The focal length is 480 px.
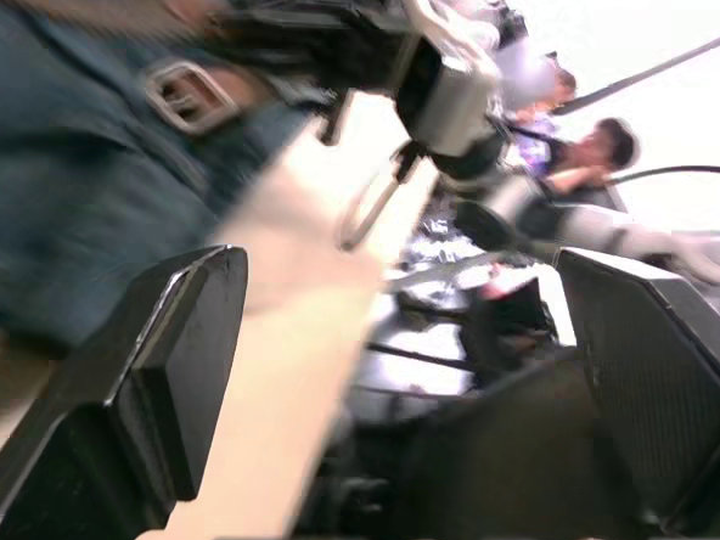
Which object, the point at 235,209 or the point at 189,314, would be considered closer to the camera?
the point at 189,314

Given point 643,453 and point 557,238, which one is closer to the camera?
point 643,453

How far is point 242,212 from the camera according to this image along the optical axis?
31.2 cm

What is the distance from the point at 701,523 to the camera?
0.065 m

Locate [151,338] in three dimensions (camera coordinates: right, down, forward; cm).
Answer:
(-2.7, 0.9, 6.2)

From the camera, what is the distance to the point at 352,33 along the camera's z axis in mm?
239

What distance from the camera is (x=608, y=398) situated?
84 mm

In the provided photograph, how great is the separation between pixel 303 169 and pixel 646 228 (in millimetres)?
285

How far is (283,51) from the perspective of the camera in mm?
246

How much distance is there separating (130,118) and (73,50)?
0.131ft

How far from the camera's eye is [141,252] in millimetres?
224

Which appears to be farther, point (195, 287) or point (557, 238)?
point (557, 238)

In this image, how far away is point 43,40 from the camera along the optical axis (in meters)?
0.224

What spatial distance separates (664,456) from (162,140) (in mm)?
262

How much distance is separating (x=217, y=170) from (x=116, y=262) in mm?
99

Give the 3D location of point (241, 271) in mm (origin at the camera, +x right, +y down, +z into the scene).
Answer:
(-25, 0, 101)

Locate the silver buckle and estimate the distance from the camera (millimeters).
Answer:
[183, 94], 280 millimeters

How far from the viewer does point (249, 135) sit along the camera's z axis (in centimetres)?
32.1
